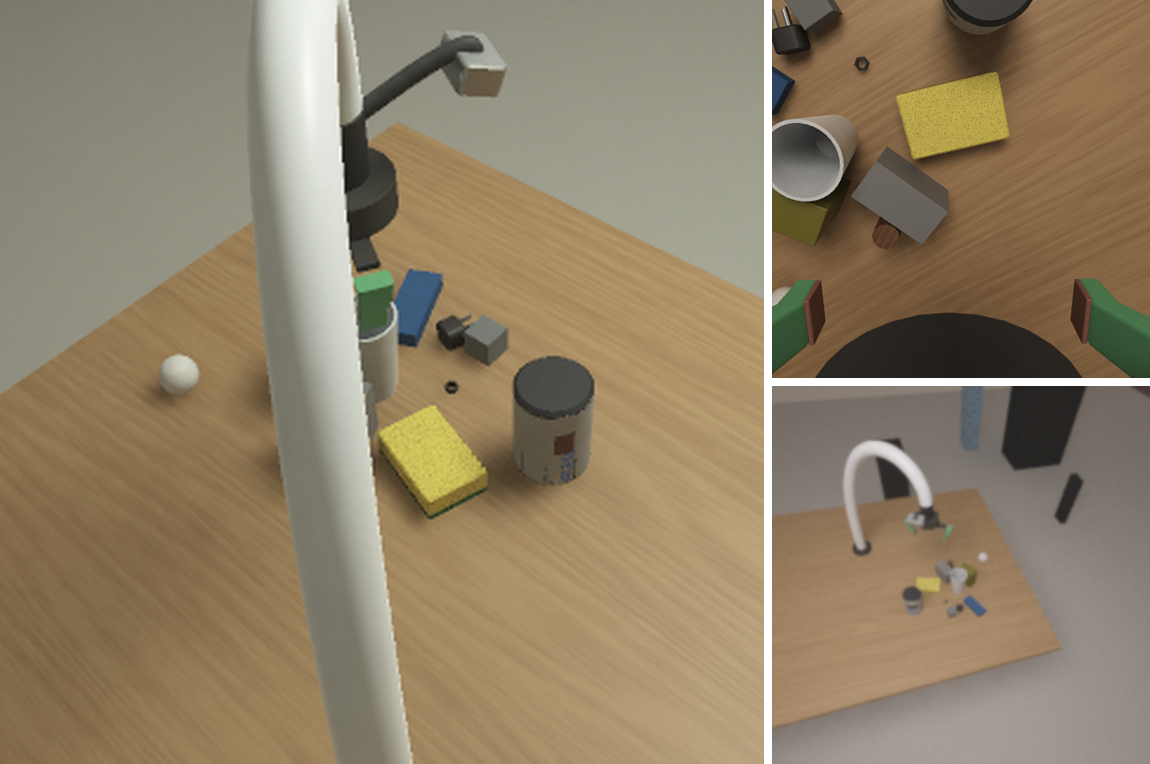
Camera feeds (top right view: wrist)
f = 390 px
The depth at the cylinder seen at (885, 234) is 39 centimetres.
The distance from the camera to the plug seen at (788, 35) is 36 centimetres.
The straight-line distance between the plug seen at (788, 35) and the sponge seen at (953, 115) is 17 centimetres.
